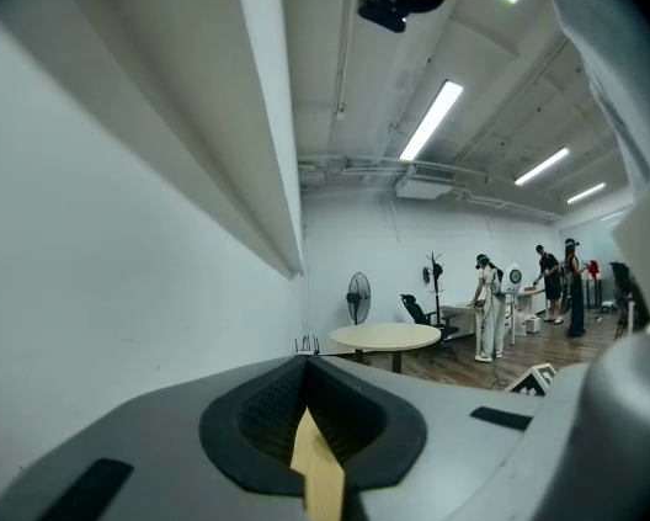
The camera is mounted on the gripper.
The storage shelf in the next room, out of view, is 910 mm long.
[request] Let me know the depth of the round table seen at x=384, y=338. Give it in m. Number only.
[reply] 1.47
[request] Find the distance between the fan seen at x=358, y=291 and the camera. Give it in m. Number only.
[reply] 3.00
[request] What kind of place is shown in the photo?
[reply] It is a large indoor room with white walls, a wood-look floor and long ceiling lights.
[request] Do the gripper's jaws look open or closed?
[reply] They look closed on something
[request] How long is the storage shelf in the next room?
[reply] The storage shelf in the next room is 910 mm long.
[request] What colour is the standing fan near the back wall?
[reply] Black
